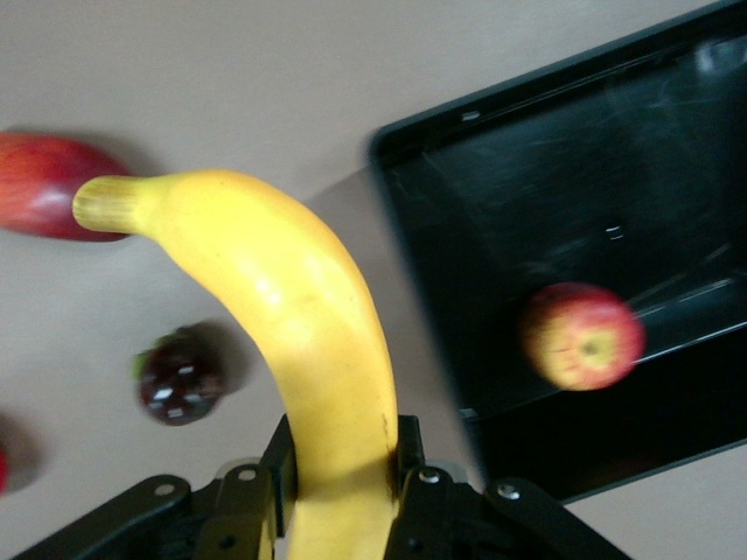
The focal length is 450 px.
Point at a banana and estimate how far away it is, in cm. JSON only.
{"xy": [258, 250], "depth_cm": 11.8}
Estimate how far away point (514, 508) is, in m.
0.104
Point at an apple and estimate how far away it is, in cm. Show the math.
Position in the image: (581, 337)
Opposite edges: (582, 282), (582, 390)
Span in pixels = 390 - 282 = 108 px
Actual span ~ 7.3 cm
Depth = focal length * actual span / span in pixels = 450 * 7.3 / 108 = 30.4 cm
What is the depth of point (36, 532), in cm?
37.6
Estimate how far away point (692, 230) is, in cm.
33.7
